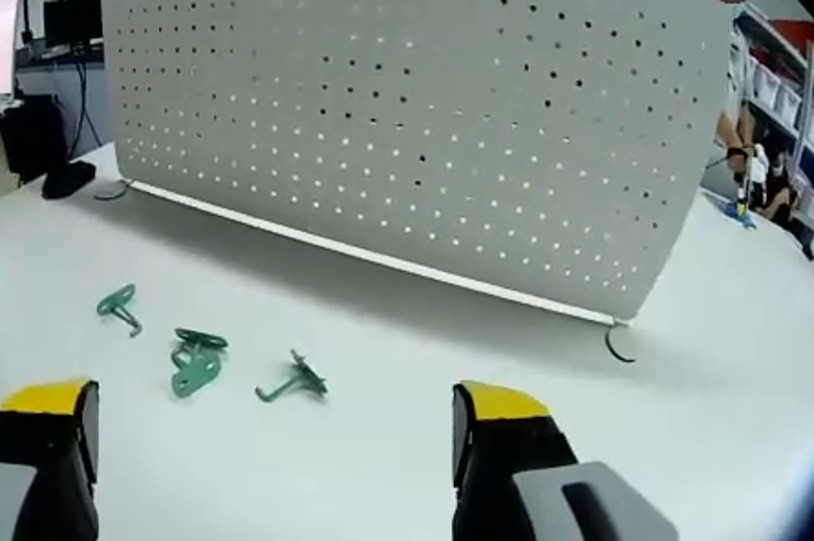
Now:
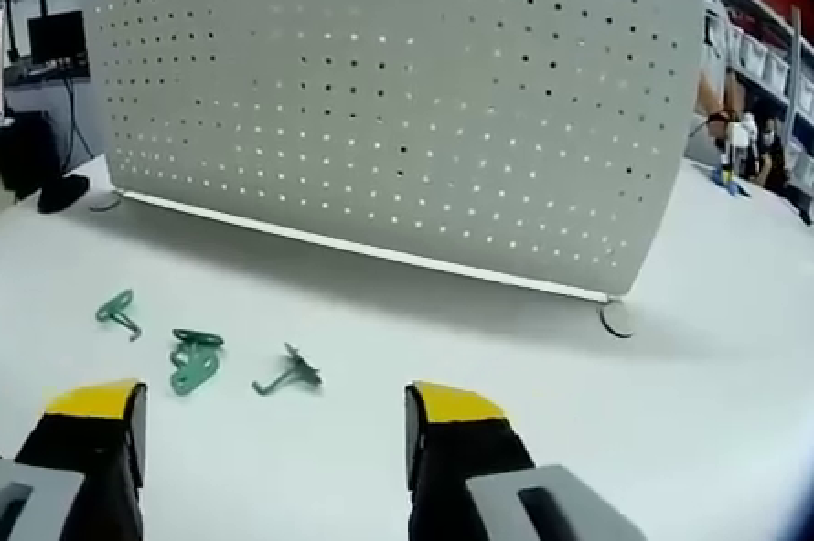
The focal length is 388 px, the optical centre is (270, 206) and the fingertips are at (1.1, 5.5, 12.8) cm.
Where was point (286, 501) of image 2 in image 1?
[286, 512]
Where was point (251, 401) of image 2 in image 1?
[253, 407]
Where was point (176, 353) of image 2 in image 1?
[177, 353]
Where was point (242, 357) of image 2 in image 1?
[245, 361]
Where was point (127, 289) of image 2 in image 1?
[129, 284]
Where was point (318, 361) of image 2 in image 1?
[323, 370]
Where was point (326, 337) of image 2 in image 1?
[333, 345]
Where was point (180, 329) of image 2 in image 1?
[182, 329]
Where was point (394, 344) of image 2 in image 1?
[401, 356]
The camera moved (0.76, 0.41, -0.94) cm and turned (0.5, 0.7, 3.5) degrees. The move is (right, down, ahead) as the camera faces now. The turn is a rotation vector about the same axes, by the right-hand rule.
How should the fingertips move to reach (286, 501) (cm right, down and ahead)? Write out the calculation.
In image 1: (286, 512)
Lens distortion: too large to triangulate
Estimated depth ≈ 19.1 cm
Right of the camera ≈ 1.0 cm
Down from the camera ≈ 18.6 cm
From the fingertips = (right, down, depth) - fingertips = (1.0, 18.6, 19.1) - (1.1, 5.5, 12.8) = (-0.1, 13.1, 6.3) cm
Would closing now pinch that exact spot? no
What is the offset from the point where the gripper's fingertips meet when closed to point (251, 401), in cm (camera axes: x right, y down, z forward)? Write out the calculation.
In image 1: (253, 407)
Lens distortion: too large to triangulate
Estimated depth ≈ 26.4 cm
Right of the camera ≈ -1.4 cm
Down from the camera ≈ 14.6 cm
From the fingertips = (right, down, depth) - fingertips = (-1.4, 14.6, 26.4) - (1.1, 5.5, 12.8) = (-2.5, 9.1, 13.6) cm
Would closing now pinch that exact spot? no
